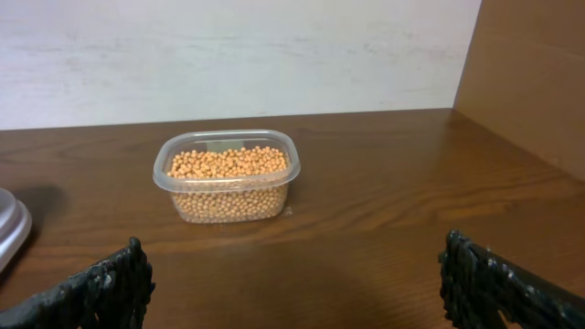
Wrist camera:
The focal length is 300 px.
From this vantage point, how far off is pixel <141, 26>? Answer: The depth is 49.5 centimetres.
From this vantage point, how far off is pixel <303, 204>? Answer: The depth is 37.9 centimetres.
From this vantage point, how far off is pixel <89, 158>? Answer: The depth is 46.7 centimetres.
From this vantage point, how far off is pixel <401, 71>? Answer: The depth is 63.3 centimetres.
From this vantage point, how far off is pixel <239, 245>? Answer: The depth is 31.8 centimetres.
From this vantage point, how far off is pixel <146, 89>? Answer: The depth is 54.7 centimetres.
